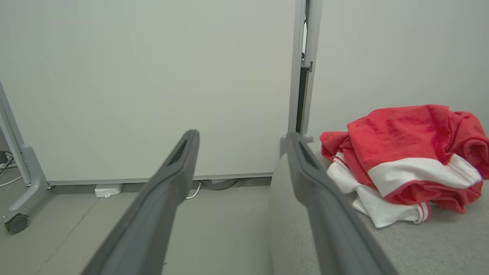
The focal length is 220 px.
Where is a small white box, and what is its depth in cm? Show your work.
Pixel: (106, 190)
Opposite edges: (94, 191), (120, 191)
Apparent size = 120 − 94 = 26 px
Actual size ≈ 9.8 cm
Distance = focal length × actual size / apparent size = 220 × 9.8 / 26 = 82.9 cm
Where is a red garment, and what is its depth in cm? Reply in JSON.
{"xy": [420, 153], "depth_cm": 25.9}
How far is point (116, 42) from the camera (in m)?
0.661
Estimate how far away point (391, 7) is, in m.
0.646
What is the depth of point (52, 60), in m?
0.671
